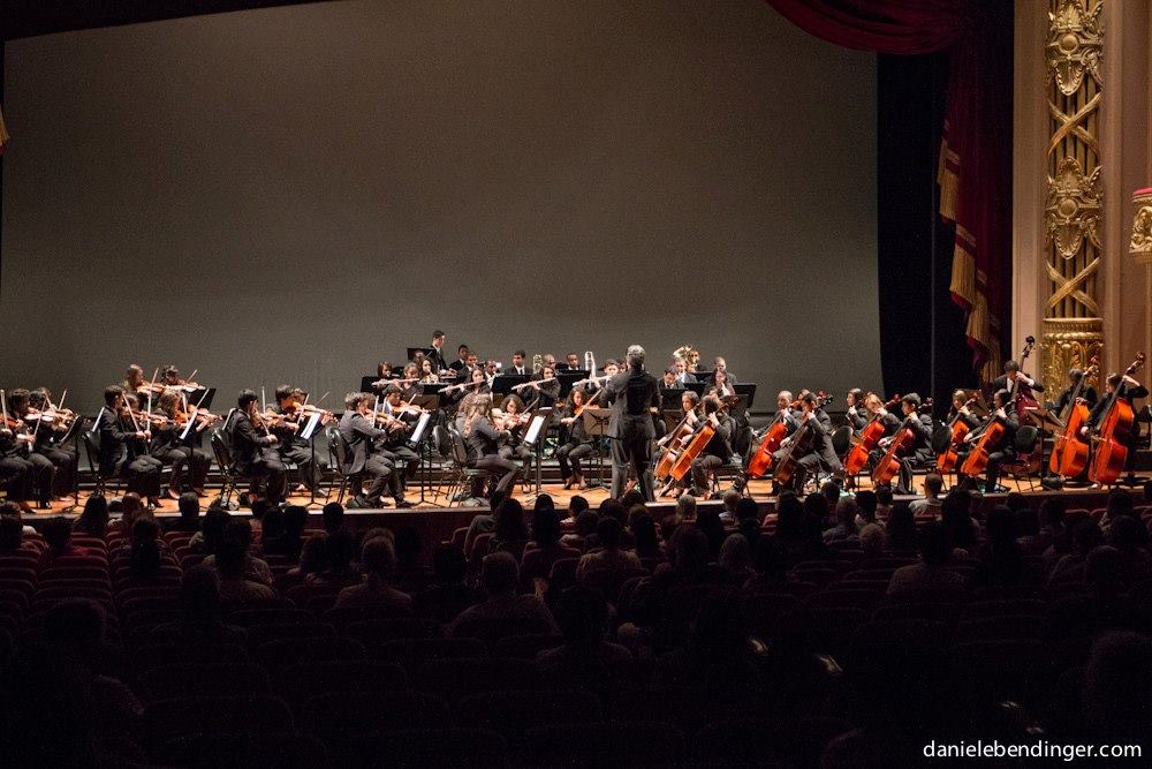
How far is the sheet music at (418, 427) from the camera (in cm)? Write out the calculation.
Edge pixels: (427, 412), (412, 446)
Actual size ≈ 35.8 cm
Size in the image = √((427 − 412)² + (446 − 412)²) = 37 px
Focal length ≈ 1190 px
Distance = focal length × actual size ÷ size in the image = 1190 × 35.8 ÷ 37 = 1151.4 cm
